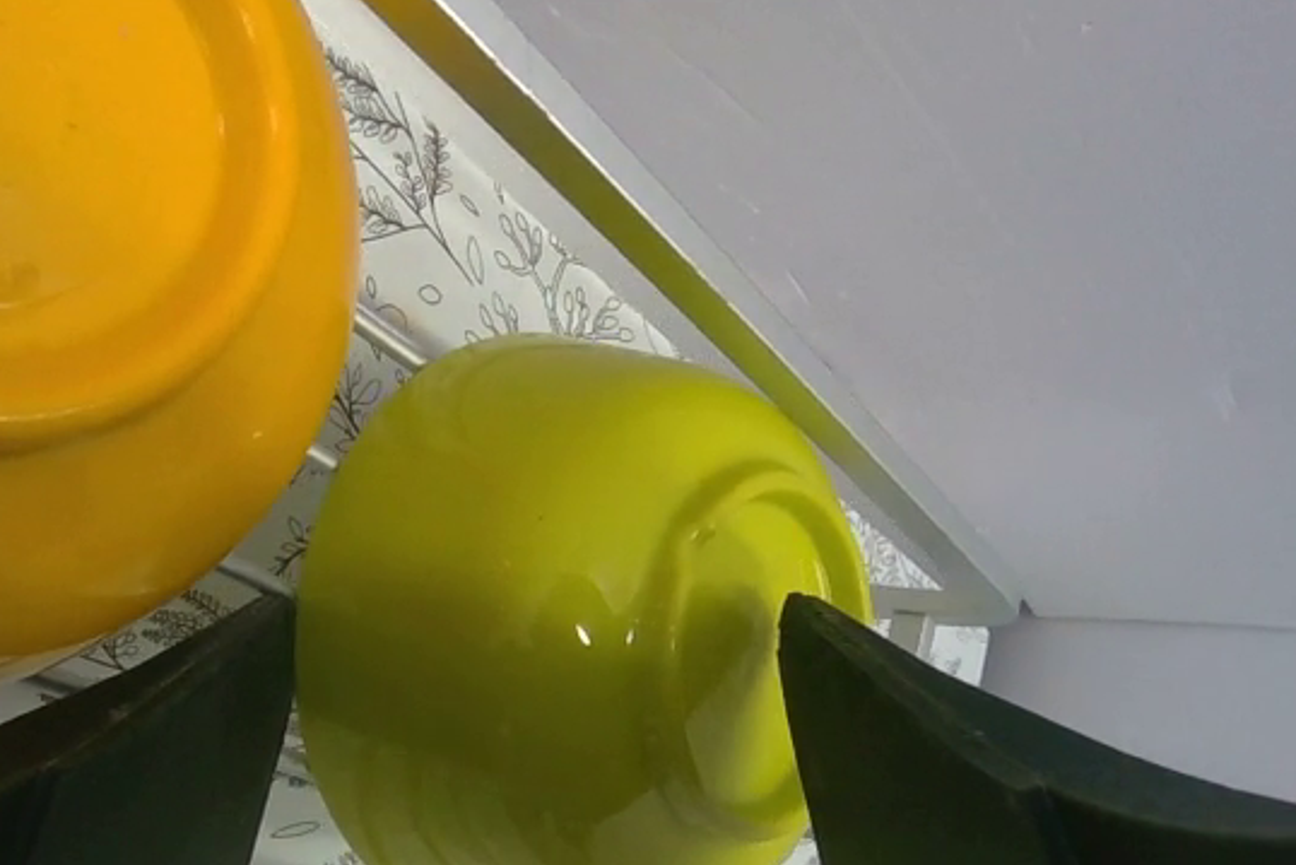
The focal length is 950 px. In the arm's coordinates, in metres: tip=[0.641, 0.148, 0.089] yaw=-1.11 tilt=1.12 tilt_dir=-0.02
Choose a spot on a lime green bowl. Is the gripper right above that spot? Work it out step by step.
Lime green bowl: pixel (567, 538)
Spot straight below the gripper: (534, 616)
Offset right in the image ≈ -0.013 m (measured in the arm's xy plane; from this camera angle, the point appears right of the landing spot)
Offset up in the image ≈ 0.012 m
Image right, in the arm's axes = (cos(yaw), sin(yaw)) = (cos(-1.11), sin(-1.11)) = (0.445, -0.896)
Image up, in the arm's axes = (-sin(yaw), cos(yaw)) = (0.896, 0.445)
Move = offset right × image right + offset up × image up = -0.013 × (0.445, -0.896) + 0.012 × (0.896, 0.445) = (0.005, 0.017) m
Target = tip + move = (0.641, 0.148) + (0.005, 0.017) = (0.646, 0.165) m
Length of the move = √(0.005² + 0.017²) = 0.018 m
Lined up (within 0.02 m)? 0.018 < 0.02, so yes
